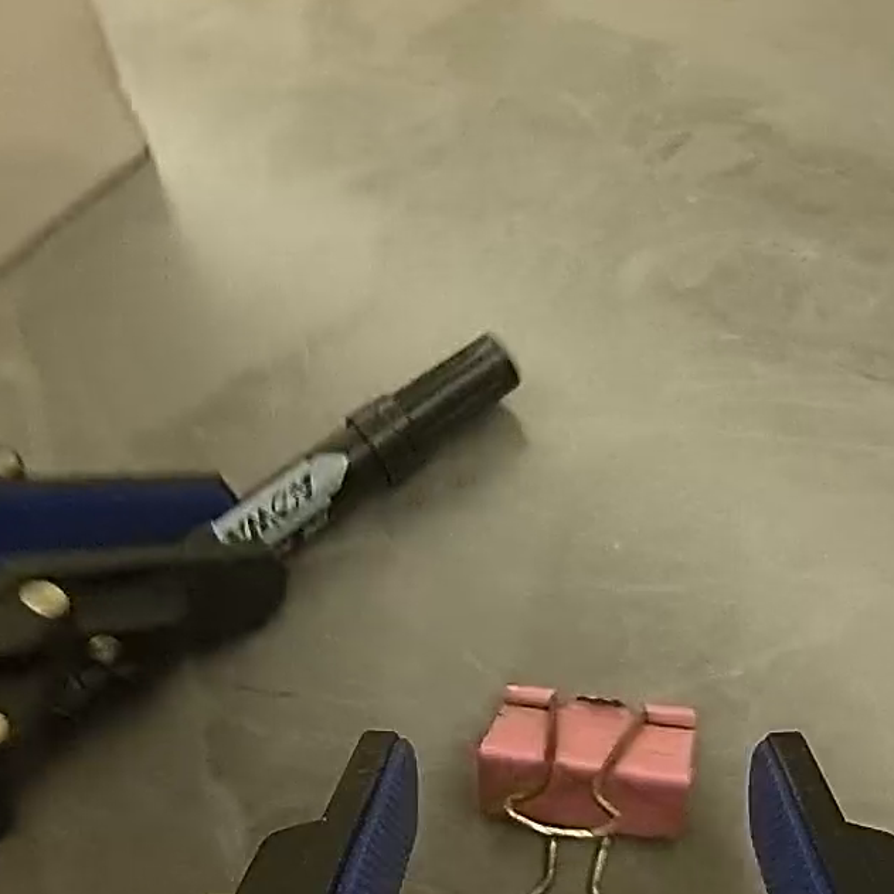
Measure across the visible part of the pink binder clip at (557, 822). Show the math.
Real size ≈ 3.0 cm
Edges: (485, 813), (671, 837)
Size in the image = sqrt((671 - 485)^2 + (837 - 813)^2) = 188 px
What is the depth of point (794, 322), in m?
0.192
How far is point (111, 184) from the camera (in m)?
0.240
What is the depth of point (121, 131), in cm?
23.1
